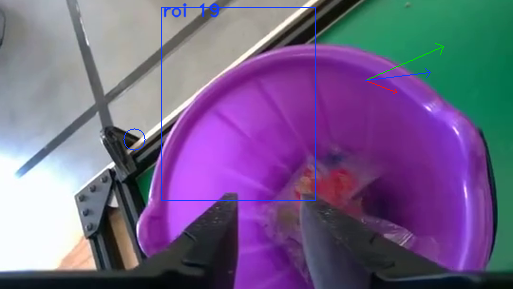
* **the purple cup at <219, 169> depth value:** 22.4 cm
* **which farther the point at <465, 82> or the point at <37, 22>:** the point at <37, 22>
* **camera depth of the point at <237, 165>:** 23.9 cm
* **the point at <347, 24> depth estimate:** 32.0 cm
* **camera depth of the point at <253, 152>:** 24.2 cm
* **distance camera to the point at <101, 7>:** 197.5 cm
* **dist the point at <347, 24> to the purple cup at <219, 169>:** 20.6 cm
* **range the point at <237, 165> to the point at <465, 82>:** 20.1 cm
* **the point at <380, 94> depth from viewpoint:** 16.2 cm
